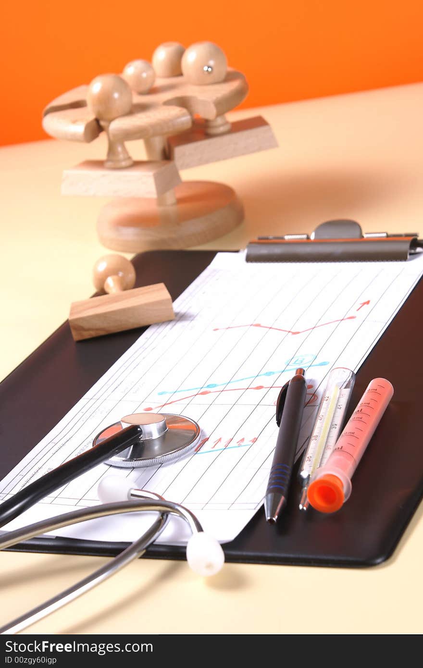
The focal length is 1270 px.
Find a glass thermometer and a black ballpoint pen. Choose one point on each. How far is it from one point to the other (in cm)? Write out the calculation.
Glass thermometer: pixel (325, 426), depth ≈ 73.9 cm
Black ballpoint pen: pixel (284, 443), depth ≈ 72.8 cm
Offset in the image plane ≈ 2.6 cm
Depth offset = 73.9 − 72.8 = 1.1 cm
Straight-line distance = √(offset in the image plane² + depth offset²) = √(2.6² + 1.1²) = 2.8 cm
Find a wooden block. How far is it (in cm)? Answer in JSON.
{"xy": [120, 179], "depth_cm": 107.4}
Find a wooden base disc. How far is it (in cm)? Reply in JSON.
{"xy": [170, 220], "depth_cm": 114.0}
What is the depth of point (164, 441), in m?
0.761
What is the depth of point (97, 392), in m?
0.842
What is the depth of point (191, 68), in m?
1.132
